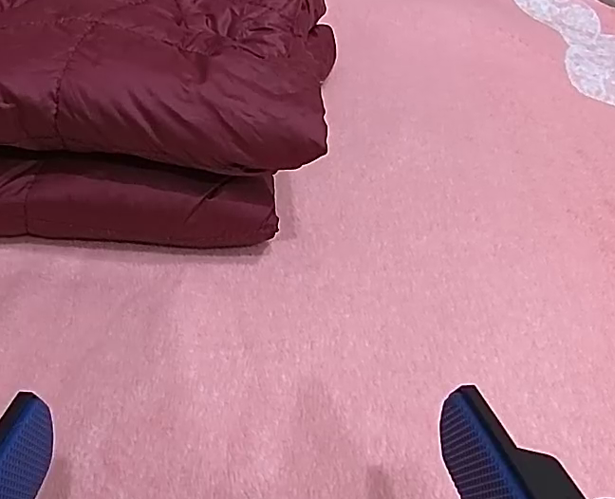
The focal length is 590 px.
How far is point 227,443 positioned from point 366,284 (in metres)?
0.09

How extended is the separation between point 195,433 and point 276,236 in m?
0.10

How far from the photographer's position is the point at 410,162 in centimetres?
29.8

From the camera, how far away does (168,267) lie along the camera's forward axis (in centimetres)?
21.3

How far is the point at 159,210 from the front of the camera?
0.21 meters

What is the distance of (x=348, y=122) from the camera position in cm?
32.5

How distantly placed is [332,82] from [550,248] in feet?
0.60

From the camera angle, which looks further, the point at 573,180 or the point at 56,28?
the point at 573,180

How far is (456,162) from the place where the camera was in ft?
1.00

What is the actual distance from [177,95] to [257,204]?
0.05 meters

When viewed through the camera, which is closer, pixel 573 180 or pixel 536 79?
pixel 573 180

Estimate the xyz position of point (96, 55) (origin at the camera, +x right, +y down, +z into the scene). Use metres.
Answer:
(-0.074, -0.069, 0.191)

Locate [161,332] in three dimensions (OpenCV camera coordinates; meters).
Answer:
(-0.048, 0.027, 0.188)

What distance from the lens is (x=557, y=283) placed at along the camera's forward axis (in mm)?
235

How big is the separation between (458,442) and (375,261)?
125mm

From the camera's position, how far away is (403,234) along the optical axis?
248 mm

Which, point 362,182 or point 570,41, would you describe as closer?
point 362,182

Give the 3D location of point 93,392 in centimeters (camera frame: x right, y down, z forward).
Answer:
(-6.3, 4.3, 16.5)

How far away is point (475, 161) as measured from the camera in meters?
0.31

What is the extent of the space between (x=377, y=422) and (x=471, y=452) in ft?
0.23

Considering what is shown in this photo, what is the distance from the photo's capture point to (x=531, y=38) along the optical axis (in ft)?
1.57

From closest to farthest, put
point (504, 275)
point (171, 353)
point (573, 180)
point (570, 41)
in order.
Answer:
point (171, 353)
point (504, 275)
point (573, 180)
point (570, 41)

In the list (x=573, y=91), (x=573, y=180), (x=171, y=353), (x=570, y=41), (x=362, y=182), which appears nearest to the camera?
(x=171, y=353)
